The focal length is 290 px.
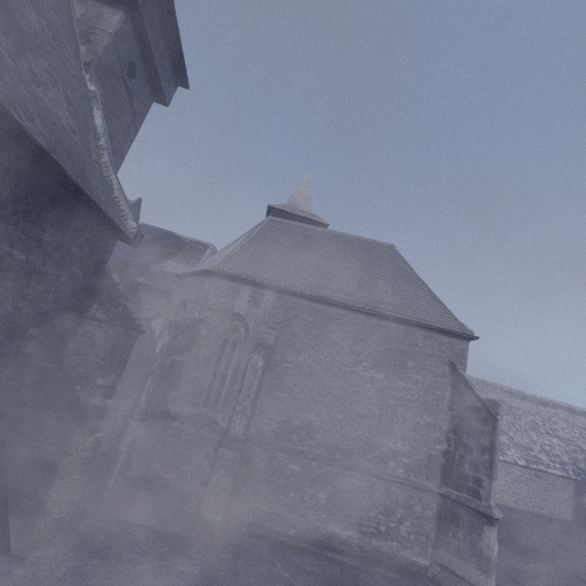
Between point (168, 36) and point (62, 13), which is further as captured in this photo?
point (168, 36)

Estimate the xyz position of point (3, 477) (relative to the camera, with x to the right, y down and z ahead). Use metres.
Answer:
(-5.76, 3.66, 5.82)

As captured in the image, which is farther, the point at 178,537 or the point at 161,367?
the point at 161,367

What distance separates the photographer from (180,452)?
9.65 m

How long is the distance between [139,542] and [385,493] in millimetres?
6982

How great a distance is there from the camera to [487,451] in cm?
888

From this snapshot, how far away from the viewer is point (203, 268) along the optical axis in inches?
484

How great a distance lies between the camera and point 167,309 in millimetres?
12703

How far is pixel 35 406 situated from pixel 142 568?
13.8 ft

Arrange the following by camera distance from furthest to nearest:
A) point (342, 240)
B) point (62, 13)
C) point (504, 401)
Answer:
point (504, 401) → point (342, 240) → point (62, 13)

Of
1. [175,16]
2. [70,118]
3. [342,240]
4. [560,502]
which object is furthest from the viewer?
[560,502]

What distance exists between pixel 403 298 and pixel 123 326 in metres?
9.80

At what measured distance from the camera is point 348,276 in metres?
12.5

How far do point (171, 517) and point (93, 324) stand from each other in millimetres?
6117

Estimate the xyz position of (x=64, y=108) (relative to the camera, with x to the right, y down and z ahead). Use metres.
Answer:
(-4.81, -3.88, 6.17)

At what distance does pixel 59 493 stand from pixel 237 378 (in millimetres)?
5275

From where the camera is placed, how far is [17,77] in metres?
4.41

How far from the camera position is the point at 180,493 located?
9.23 metres

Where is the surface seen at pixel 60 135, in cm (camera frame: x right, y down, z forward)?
(-416, -281, 525)

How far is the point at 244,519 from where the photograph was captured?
29.6 ft

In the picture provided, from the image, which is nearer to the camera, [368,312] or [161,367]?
[161,367]

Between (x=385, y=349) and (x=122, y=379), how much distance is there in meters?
10.3

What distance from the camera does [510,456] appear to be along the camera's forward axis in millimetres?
21469
